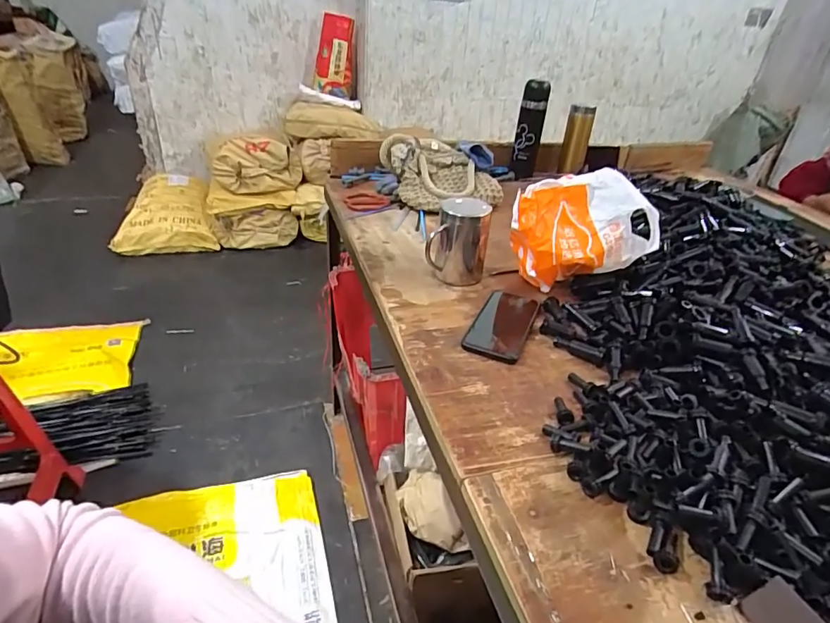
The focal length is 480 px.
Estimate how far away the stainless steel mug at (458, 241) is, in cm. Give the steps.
Edge pixels: (459, 197), (459, 286)
Real size ≈ 14.0 cm
Apparent size = 286 − 197 = 89 px
Depth = focal length × real size ÷ apparent size = 480 × 14.0 ÷ 89 = 75.5 cm
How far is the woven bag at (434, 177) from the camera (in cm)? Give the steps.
Edge pixels: (384, 167), (501, 185)
Real size ≈ 26.0 cm
Apparent size = √((501 − 384)² + (185 − 167)²) = 118 px
Depth = focal length × real size ÷ apparent size = 480 × 26.0 ÷ 118 = 105.8 cm
